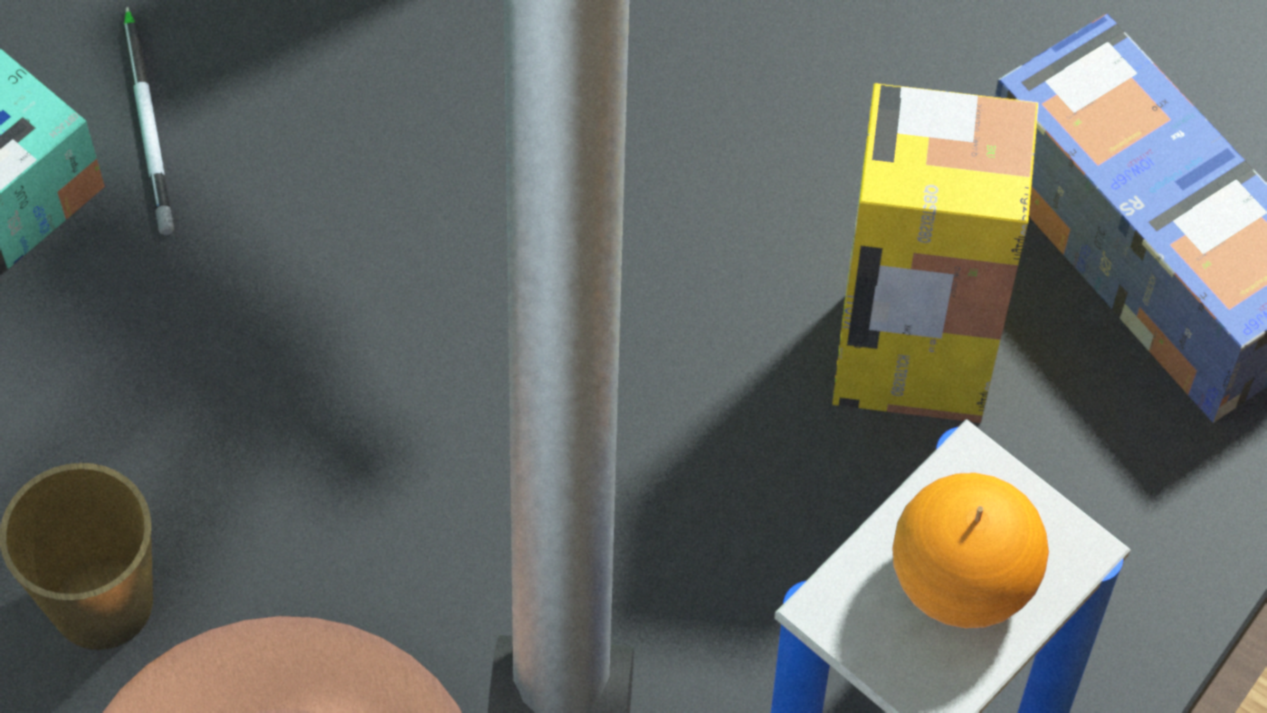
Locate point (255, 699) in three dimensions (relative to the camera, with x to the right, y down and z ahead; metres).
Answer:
(-0.181, 0.164, 1.451)

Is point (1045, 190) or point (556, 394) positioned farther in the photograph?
point (1045, 190)

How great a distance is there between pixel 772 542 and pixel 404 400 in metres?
0.201

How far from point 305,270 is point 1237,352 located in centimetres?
47.6

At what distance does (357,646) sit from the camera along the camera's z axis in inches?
57.22

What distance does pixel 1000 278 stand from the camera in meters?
1.401

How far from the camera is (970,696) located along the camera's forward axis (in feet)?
4.099

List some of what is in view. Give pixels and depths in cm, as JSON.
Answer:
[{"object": "box", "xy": [934, 251], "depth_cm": 138.8}, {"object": "pen", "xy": [147, 126], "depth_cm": 160.3}]

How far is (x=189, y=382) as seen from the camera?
5.049 feet

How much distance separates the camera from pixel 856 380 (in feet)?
4.946

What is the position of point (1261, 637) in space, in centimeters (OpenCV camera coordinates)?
(48.6, 21.8, 234.8)

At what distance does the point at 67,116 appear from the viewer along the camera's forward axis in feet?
5.044

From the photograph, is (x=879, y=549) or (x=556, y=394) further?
(x=879, y=549)

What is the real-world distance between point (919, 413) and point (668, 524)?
0.462 feet

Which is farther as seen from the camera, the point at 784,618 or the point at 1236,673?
the point at 1236,673

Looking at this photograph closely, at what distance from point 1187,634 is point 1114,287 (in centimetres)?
18.6

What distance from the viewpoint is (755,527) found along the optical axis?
150.2 centimetres

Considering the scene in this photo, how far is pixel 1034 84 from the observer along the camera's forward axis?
153.1 centimetres
